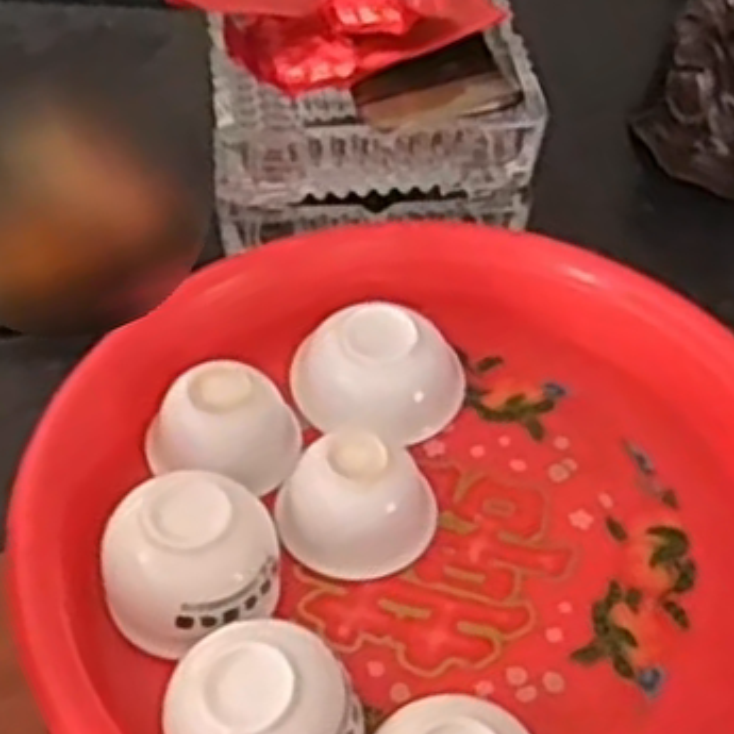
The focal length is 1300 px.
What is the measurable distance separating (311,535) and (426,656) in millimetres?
54

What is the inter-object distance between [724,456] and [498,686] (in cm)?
11.8

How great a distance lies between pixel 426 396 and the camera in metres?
0.463

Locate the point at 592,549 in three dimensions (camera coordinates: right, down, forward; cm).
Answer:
(7.4, 6.0, 42.6)

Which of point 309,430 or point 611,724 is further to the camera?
point 309,430

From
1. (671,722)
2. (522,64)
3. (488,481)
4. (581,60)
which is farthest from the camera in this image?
(581,60)

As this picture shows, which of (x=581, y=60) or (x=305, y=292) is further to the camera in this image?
(x=581, y=60)

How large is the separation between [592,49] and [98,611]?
380 mm

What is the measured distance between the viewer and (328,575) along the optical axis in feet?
1.373

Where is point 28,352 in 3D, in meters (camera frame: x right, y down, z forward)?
(-0.128, -0.006, 0.496)

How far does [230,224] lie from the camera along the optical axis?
50.2 centimetres

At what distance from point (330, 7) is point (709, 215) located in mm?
179

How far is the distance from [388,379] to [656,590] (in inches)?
4.55

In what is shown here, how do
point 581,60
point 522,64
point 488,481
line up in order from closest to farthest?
point 488,481 → point 522,64 → point 581,60

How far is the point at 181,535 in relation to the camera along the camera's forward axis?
1.273ft

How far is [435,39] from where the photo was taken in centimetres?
51.1

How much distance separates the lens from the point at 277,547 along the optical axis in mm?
410

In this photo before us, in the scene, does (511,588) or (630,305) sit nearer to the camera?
(511,588)

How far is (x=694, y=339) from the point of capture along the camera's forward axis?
18.02 inches

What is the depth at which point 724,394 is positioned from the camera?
0.447 metres

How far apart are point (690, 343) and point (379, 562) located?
0.137m

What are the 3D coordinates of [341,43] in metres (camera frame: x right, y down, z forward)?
(-0.010, -0.124, 0.503)

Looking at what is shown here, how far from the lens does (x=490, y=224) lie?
1.648 ft
